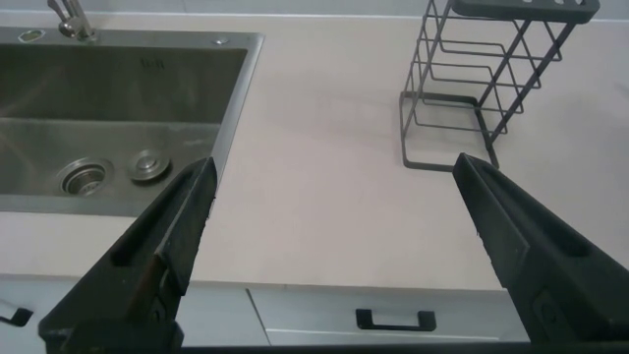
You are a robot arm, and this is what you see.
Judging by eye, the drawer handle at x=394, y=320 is 43 centimeters from the camera.
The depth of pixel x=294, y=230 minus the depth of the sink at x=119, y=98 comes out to -33 centimeters.
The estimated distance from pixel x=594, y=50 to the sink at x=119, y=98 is 98 centimeters.
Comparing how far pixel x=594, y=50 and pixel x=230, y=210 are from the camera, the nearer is pixel x=230, y=210.
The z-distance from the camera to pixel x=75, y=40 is 62 centimeters.
